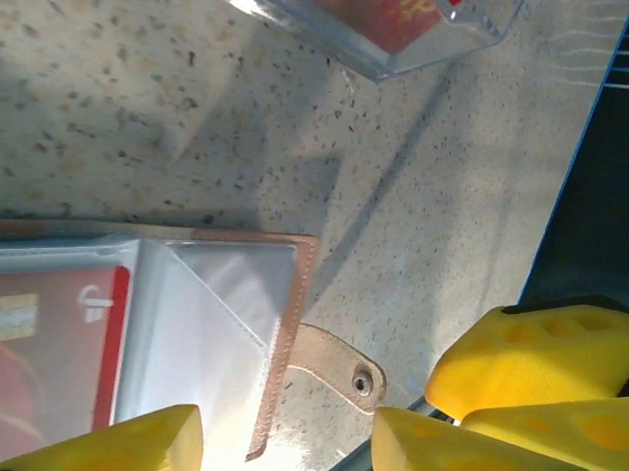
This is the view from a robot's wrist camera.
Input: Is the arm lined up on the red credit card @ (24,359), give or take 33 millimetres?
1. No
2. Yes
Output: 1. No
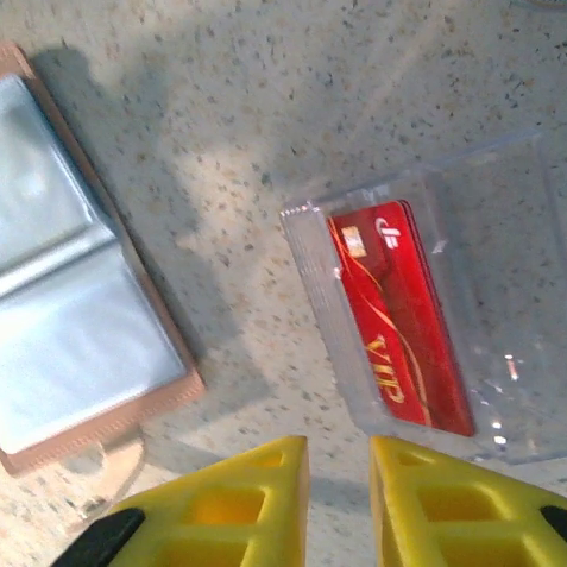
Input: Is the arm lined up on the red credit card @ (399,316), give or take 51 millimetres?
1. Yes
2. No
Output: 1. Yes
